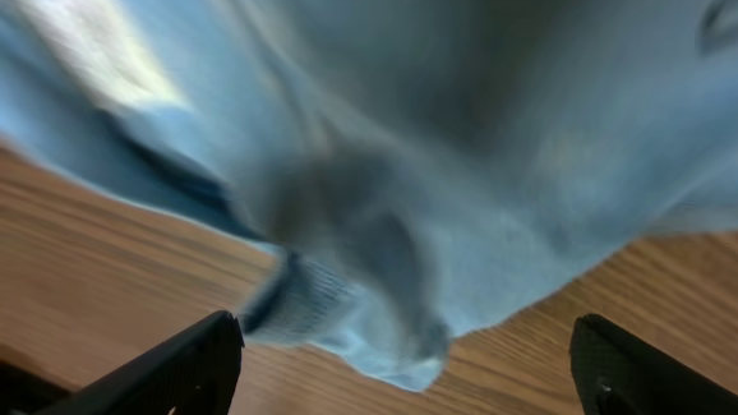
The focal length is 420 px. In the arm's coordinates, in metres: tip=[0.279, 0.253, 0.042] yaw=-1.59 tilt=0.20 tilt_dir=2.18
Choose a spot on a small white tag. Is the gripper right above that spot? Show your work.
Small white tag: pixel (72, 8)
Where the gripper would land: (429, 213)
Offset right in the image ≈ -0.110 m
Offset up in the image ≈ 0.060 m
Image right, in the arm's axes = (cos(yaw), sin(yaw)) = (cos(-1.59), sin(-1.59)) = (-0.019, -1.000)
Image up, in the arm's axes = (-sin(yaw), cos(yaw)) = (1.000, -0.019)
Move = offset right × image right + offset up × image up = -0.110 × (-0.019, -1.000) + 0.060 × (1.000, -0.019) = (0.062, 0.109) m
Target = tip + move = (0.279, 0.253) + (0.062, 0.109) = (0.341, 0.362) m
Length of the move = √(0.062² + 0.109²) = 0.125 m
Lined up (within 0.02 m)? 0.125 ≥ 0.02, so no
